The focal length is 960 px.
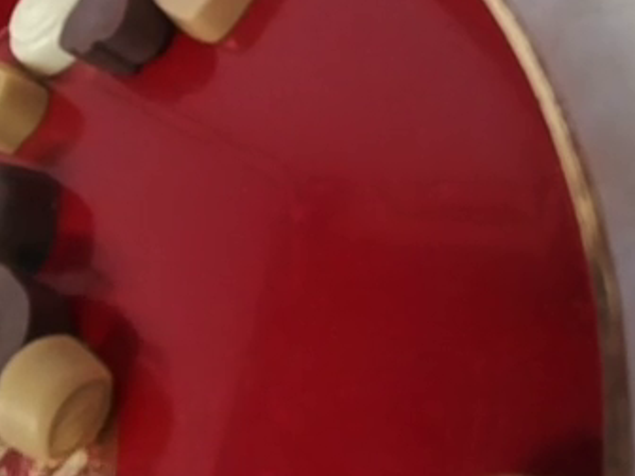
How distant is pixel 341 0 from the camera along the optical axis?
197 millimetres

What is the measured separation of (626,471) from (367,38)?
10.7cm

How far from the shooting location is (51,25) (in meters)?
0.244

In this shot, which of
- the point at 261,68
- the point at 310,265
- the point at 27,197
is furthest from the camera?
the point at 27,197

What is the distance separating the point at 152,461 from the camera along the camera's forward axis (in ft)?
0.625

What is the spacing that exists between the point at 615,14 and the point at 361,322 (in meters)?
0.069

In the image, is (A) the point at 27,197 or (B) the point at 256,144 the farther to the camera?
(A) the point at 27,197

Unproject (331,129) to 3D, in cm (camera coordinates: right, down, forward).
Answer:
(0.3, -2.1, 18.8)

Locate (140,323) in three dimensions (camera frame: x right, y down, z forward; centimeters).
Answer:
(-3.8, 1.9, 20.5)

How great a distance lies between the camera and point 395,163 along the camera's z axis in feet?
0.576

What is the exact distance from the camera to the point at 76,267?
0.225 meters

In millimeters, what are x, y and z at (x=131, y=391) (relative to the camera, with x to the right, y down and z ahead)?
(-39, 33, 200)

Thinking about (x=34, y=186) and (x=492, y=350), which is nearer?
(x=492, y=350)

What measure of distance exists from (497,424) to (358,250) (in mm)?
43

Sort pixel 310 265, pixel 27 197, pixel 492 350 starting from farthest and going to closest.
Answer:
1. pixel 27 197
2. pixel 310 265
3. pixel 492 350

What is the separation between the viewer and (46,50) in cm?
24.7

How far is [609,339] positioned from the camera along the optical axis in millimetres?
116

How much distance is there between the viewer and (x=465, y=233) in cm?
16.1

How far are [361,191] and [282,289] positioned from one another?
0.079 feet

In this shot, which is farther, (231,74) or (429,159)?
(231,74)

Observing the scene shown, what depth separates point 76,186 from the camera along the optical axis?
236mm

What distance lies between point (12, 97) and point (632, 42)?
0.162 metres
